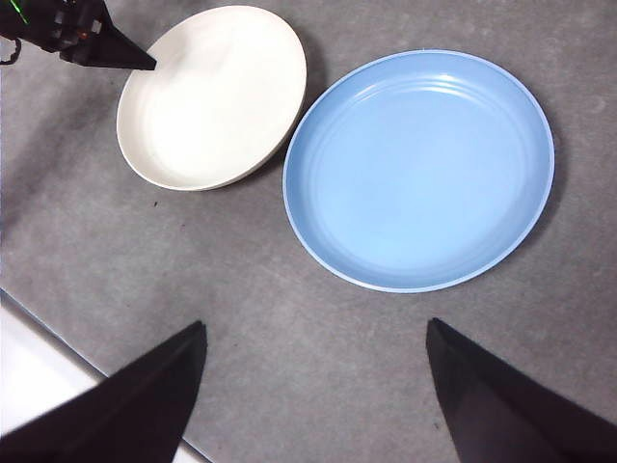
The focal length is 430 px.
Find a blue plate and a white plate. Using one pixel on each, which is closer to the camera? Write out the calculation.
Blue plate: at (419, 169), depth ≈ 34.4 cm
White plate: at (207, 96), depth ≈ 44.0 cm
Comparison: 34.4 < 44.0
Closer: blue plate
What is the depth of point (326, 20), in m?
0.431
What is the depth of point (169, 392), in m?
0.097
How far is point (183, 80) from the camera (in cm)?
45.4
